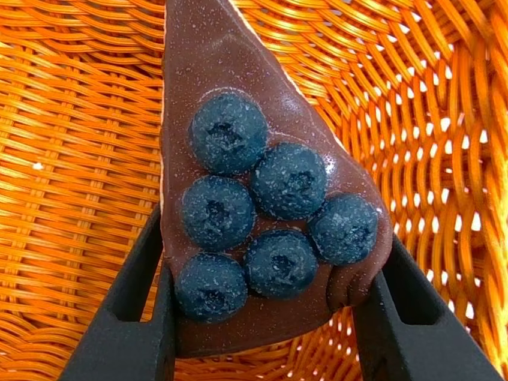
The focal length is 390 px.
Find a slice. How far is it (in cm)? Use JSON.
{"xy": [215, 123], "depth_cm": 8.1}
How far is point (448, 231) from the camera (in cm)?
12.0
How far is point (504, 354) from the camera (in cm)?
10.0
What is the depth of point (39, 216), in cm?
16.9
